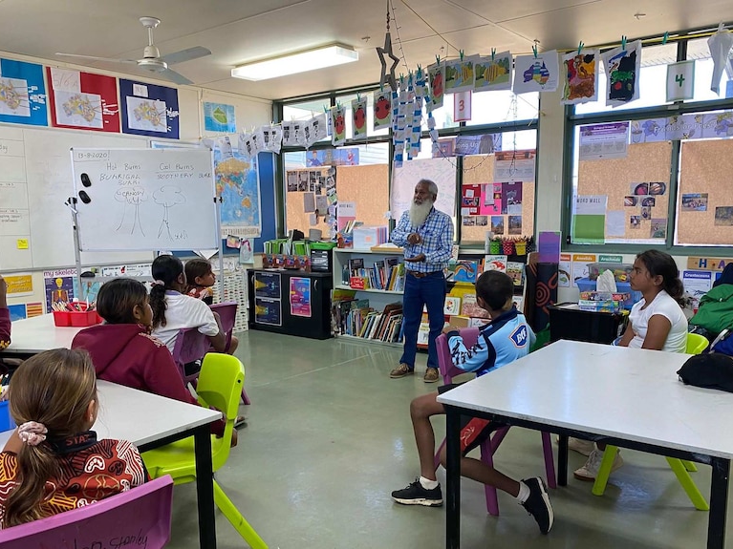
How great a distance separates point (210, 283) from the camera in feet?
12.4

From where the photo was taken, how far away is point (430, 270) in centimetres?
472

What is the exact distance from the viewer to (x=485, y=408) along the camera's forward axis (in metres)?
1.80

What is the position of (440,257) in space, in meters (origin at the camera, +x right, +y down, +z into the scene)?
(0.61, -0.14, 4.68)

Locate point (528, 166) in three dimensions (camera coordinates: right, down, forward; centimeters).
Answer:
(151, -100, 525)

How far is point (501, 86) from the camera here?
3.81m

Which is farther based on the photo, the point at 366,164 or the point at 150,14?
the point at 366,164

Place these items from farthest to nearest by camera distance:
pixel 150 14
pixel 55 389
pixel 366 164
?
1. pixel 366 164
2. pixel 150 14
3. pixel 55 389

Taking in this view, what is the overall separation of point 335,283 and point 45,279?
9.11ft

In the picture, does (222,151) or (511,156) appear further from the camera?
(222,151)

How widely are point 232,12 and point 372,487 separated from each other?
10.7 ft

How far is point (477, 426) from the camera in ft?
7.47

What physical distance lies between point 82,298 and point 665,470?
15.2 feet

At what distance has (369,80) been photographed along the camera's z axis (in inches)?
237

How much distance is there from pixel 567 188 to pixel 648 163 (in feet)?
2.21

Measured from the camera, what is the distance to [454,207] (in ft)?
18.8

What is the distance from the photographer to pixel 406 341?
190 inches

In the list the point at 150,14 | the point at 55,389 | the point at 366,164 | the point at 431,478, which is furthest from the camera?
the point at 366,164

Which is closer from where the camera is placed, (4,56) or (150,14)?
(150,14)

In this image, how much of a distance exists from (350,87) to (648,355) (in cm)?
477

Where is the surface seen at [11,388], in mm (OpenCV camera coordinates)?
(-792, 254, 1285)

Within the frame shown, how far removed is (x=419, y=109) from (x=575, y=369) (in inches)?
103

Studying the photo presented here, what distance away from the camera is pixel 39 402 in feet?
4.12
